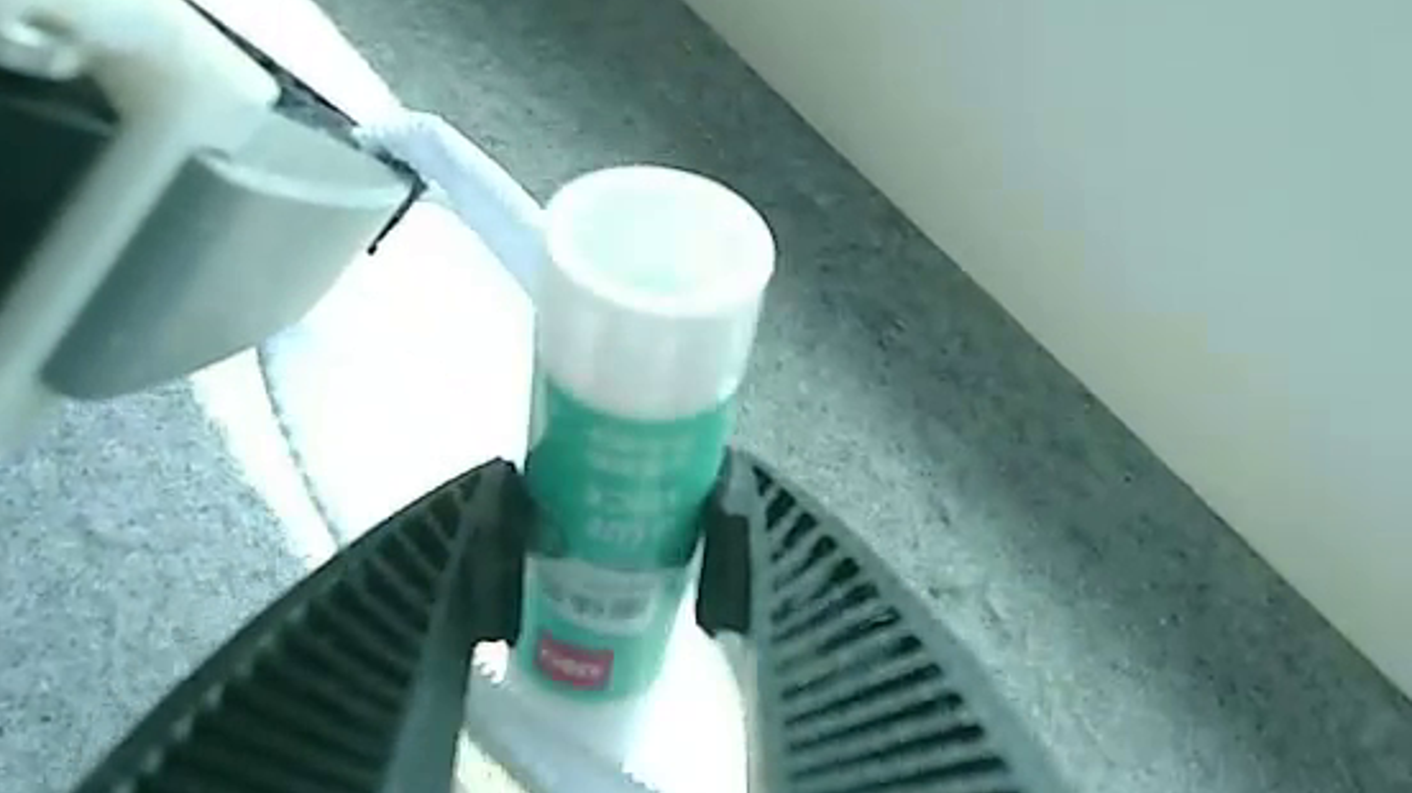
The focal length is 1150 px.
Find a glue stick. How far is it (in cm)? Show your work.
Position in the image: (658, 257)
Edge pixels: (533, 425), (725, 441)
Size in the image = sqrt((725 - 533)**2 + (441 - 425)**2) = 193 px
Physical size ~ 2.0 cm
Depth = focal length * physical size / size in the image = 1150 * 2.0 / 193 = 11.9 cm
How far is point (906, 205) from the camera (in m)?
0.512
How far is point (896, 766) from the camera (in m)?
0.086
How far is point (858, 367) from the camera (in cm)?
44.7
